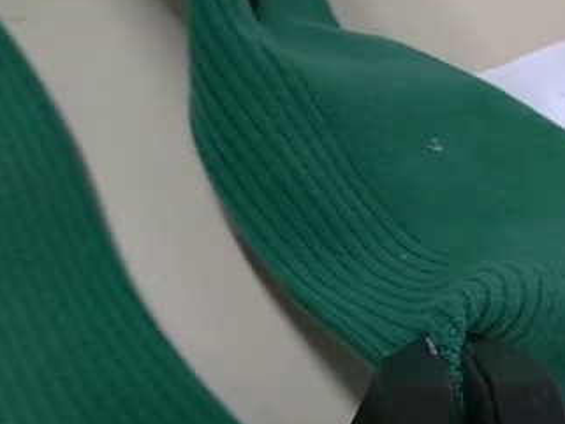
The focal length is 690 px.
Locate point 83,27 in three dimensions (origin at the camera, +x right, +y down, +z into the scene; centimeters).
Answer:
(-5.0, -4.7, 19.3)

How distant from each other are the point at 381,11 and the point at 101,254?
0.353 ft

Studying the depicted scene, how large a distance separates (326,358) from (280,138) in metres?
0.050

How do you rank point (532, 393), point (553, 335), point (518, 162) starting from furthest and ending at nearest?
point (518, 162), point (553, 335), point (532, 393)

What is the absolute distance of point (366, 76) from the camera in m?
0.172

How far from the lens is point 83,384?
14.0 cm

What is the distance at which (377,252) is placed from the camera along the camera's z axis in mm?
145

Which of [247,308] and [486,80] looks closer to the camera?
[247,308]

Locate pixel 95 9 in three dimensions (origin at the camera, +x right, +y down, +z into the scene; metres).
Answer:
(-0.048, -0.052, 0.196)

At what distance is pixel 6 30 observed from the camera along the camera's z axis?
182mm

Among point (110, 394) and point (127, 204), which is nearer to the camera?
point (110, 394)

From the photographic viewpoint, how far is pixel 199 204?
0.166 meters

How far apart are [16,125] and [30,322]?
0.049 m

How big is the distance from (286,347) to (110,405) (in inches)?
1.46

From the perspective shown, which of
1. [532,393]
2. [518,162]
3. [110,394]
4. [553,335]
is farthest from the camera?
[518,162]

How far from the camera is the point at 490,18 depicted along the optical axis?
0.209 meters

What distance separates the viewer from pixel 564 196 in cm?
15.7

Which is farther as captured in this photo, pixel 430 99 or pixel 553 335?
pixel 430 99

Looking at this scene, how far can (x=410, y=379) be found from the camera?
0.245ft

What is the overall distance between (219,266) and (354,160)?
0.126 feet

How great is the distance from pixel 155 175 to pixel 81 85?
0.032 m

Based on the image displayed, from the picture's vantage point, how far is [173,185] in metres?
0.169

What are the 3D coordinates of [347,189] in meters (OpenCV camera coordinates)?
(0.015, -0.005, 0.152)
